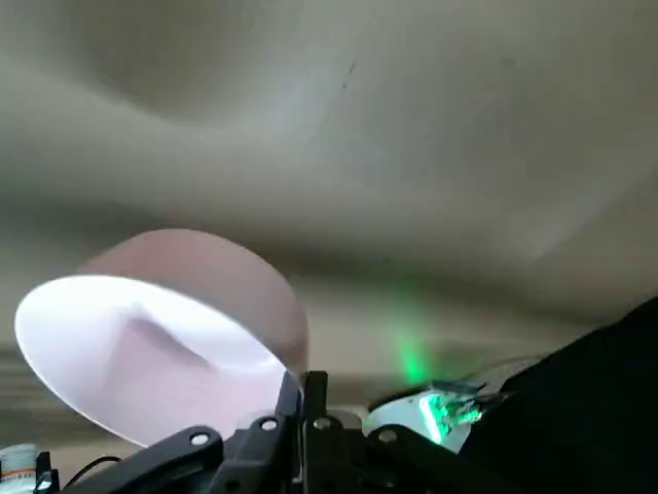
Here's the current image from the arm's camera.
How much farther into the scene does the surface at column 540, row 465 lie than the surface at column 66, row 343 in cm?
51.4 centimeters, approximately.
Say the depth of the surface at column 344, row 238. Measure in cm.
About 36.0 centimeters.
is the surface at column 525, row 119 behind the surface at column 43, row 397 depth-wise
no
